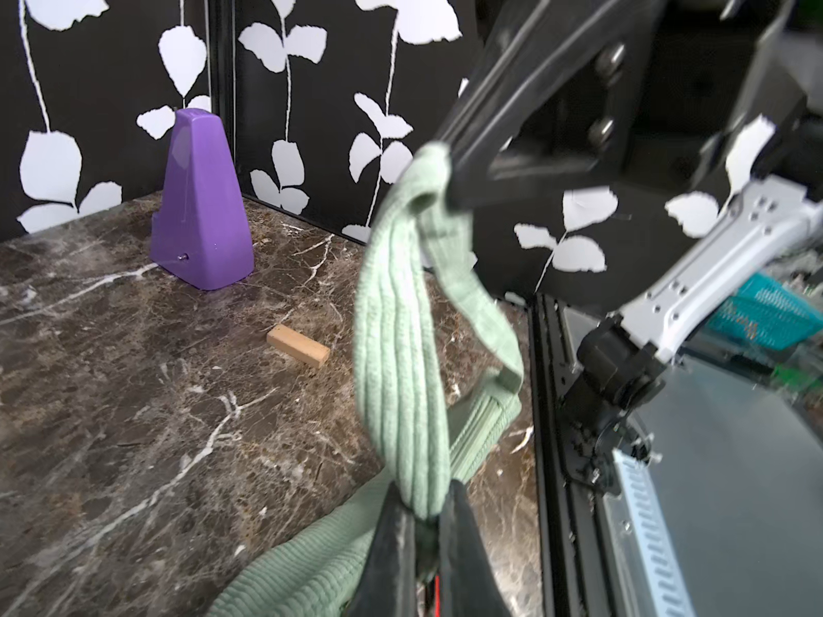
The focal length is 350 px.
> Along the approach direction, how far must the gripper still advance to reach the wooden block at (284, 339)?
Looking down the gripper's axis, the fingertips are behind the wooden block at (284, 339) by 29.9 centimetres.
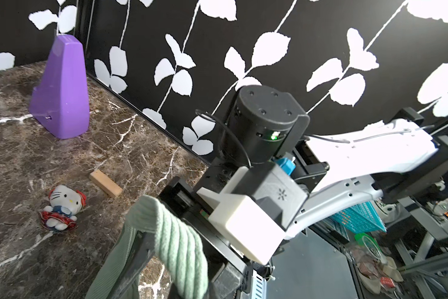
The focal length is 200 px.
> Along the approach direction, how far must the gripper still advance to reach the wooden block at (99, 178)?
Looking down the gripper's axis, the fingertips are behind the wooden block at (99, 178) by 35.1 centimetres.
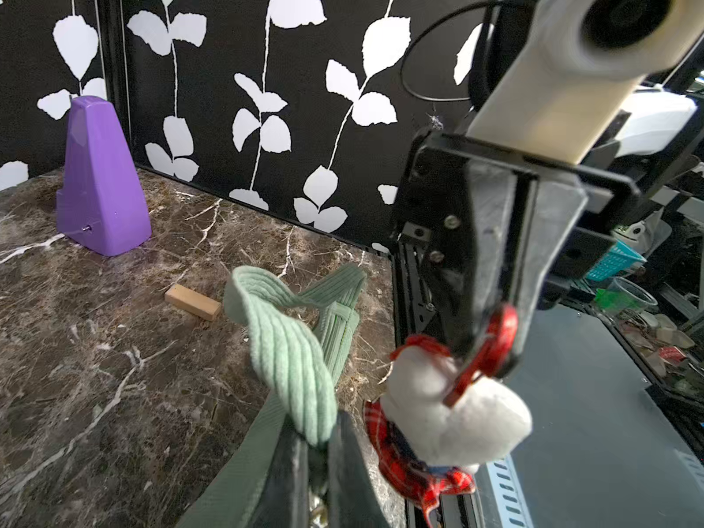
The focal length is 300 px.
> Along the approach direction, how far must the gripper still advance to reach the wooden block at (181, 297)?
Looking down the gripper's axis, the fingertips are behind the wooden block at (181, 297) by 29.0 centimetres.
